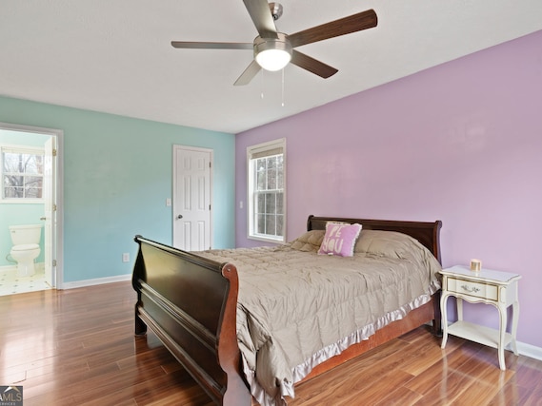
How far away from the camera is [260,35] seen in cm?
183

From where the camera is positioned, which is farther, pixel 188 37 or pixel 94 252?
pixel 94 252

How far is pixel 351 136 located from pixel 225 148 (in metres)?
2.71

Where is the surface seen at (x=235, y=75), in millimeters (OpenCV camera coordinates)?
(-365, -1318, 3108)

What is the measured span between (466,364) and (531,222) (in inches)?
47.7

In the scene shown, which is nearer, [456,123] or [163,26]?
[163,26]

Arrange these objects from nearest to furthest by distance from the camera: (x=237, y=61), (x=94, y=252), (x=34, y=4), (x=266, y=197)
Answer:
(x=34, y=4) < (x=237, y=61) < (x=94, y=252) < (x=266, y=197)

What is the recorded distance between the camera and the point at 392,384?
78.6 inches

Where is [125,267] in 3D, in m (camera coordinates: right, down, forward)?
(-2.22, 0.98, 4.55)

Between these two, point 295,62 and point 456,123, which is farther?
point 456,123

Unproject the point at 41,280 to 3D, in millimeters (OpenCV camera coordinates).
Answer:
(-3548, 1191, 4609)

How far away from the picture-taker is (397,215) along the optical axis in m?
3.26

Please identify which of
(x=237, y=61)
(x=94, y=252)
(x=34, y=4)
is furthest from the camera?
(x=94, y=252)

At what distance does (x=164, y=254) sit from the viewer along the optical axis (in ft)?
7.42

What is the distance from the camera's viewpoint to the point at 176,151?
5051 millimetres

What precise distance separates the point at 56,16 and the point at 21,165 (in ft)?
14.2

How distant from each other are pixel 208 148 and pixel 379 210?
329 centimetres

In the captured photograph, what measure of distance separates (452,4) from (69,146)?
452cm

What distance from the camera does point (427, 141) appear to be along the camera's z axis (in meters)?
3.02

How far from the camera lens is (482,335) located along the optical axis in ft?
7.98

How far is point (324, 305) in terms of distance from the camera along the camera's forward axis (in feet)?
6.32

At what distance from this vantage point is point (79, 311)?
3261mm

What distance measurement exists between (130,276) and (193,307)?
130 inches
